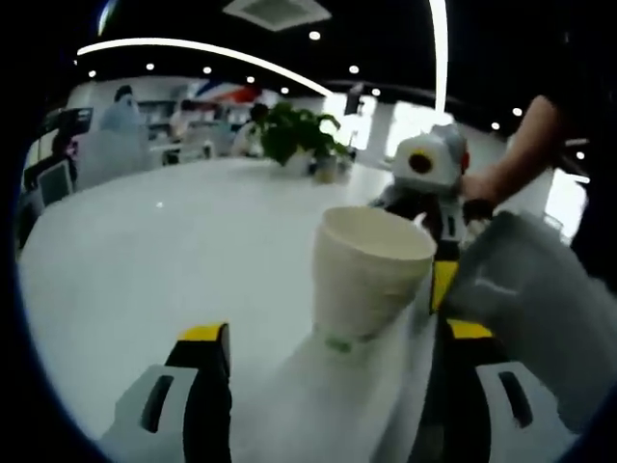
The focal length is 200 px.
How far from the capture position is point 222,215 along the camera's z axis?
1.196 feet

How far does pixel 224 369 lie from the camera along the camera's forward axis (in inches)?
2.87

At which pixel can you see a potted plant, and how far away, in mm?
(295, 135), 656 mm

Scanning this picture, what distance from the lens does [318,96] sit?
4.86 metres

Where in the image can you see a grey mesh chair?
[525,309]

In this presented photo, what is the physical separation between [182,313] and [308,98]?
256.41 inches

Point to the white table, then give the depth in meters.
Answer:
(155, 261), 0.202 meters

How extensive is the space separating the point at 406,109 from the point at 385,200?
551.9cm

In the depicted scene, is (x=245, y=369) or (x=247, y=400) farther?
(x=245, y=369)

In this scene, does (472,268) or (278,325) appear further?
(472,268)

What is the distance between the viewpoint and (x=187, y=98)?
309.0 centimetres

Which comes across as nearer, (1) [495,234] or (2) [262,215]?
(1) [495,234]

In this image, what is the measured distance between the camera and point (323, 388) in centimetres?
12.8

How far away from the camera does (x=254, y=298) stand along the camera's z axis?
0.658 feet

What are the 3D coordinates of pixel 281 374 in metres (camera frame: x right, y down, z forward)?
(-0.038, 0.107, 0.132)

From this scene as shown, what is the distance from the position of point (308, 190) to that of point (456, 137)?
513 mm

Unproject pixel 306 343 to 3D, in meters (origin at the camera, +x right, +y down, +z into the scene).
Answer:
(-0.021, 0.094, 0.164)

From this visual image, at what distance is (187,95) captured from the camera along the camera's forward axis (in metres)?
3.04

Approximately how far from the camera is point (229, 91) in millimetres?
3893

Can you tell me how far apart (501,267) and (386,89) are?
534.6 centimetres
